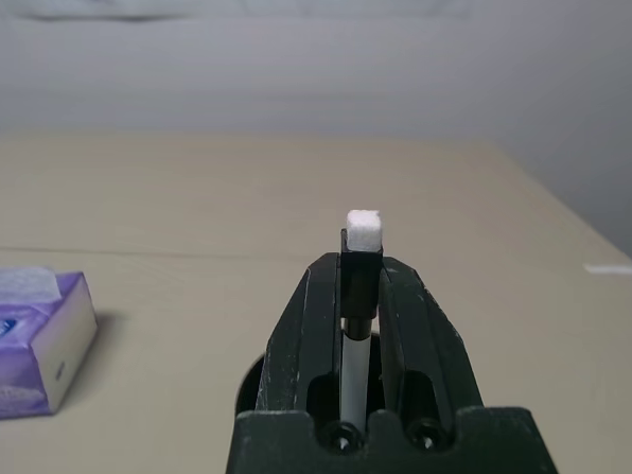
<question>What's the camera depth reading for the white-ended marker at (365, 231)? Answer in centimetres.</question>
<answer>Approximately 11.8 cm</answer>
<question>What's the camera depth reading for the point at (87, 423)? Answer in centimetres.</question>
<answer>Approximately 28.2 cm</answer>
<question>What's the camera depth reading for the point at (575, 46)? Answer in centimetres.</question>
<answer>Approximately 118.3 cm</answer>
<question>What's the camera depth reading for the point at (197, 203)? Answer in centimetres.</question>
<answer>Approximately 64.0 cm</answer>
